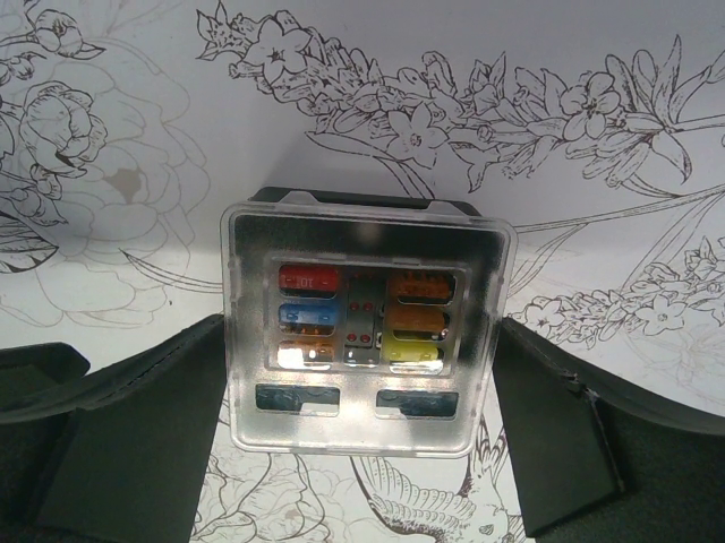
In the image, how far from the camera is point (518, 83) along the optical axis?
0.151 metres

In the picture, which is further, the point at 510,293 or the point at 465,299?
the point at 510,293

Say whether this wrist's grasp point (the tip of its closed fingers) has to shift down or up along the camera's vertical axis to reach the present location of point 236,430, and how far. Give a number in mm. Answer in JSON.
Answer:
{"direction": "down", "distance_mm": 34}

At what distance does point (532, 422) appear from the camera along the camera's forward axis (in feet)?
0.356

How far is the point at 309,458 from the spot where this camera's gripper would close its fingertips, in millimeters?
103

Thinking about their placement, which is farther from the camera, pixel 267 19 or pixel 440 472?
pixel 440 472

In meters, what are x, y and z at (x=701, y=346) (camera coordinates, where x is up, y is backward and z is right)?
(-0.032, -0.196, 0.149)

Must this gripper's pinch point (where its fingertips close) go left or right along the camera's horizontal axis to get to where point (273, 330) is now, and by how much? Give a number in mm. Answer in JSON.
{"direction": "left", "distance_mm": 23}

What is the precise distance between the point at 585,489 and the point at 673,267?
0.136 m

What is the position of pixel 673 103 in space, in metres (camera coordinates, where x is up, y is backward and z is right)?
(0.060, -0.154, 0.108)

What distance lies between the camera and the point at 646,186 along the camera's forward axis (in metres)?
0.166

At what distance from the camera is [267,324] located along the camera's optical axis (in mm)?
137

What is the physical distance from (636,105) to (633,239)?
0.051 meters

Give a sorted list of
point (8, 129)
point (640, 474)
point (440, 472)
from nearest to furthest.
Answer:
point (640, 474) < point (8, 129) < point (440, 472)

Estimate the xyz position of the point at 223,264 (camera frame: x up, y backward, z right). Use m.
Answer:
(0.003, -0.132, -0.042)

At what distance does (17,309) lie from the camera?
18.3 centimetres

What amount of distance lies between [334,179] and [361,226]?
0.042 meters

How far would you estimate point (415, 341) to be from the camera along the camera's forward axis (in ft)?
0.460

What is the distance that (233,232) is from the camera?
0.128 m

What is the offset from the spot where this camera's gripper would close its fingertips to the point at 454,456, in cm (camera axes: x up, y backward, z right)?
(-4.5, -0.4, 3.6)

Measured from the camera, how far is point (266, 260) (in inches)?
5.15

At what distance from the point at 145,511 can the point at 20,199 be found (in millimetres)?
135

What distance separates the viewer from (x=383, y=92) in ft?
0.497

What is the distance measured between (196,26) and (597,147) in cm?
14.4

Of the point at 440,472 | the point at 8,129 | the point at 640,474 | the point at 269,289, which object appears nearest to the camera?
the point at 640,474

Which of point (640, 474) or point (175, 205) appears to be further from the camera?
point (175, 205)

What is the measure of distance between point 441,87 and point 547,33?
1.50 inches
